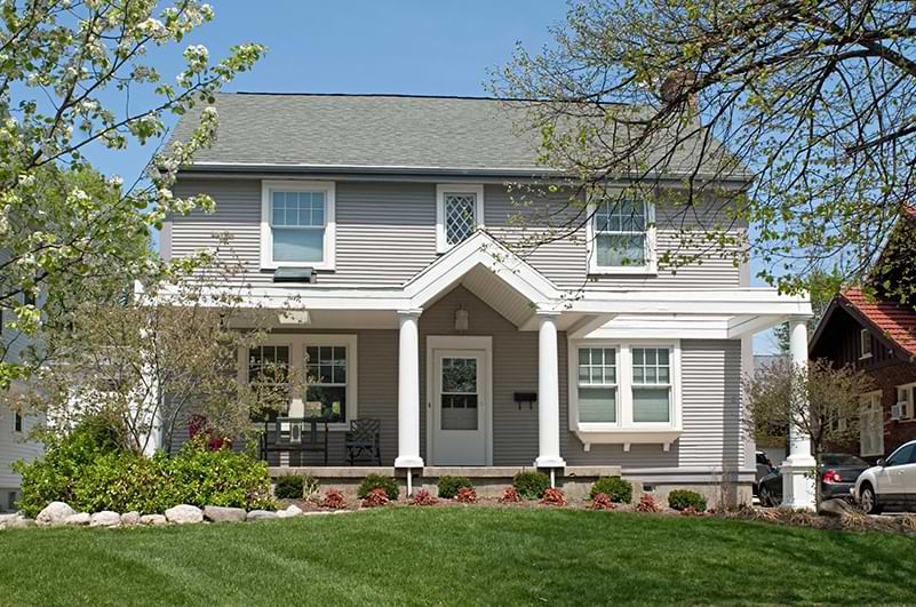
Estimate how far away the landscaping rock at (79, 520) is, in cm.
1411.7
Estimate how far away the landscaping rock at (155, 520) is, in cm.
1428.9
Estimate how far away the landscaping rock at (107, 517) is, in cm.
1414.1
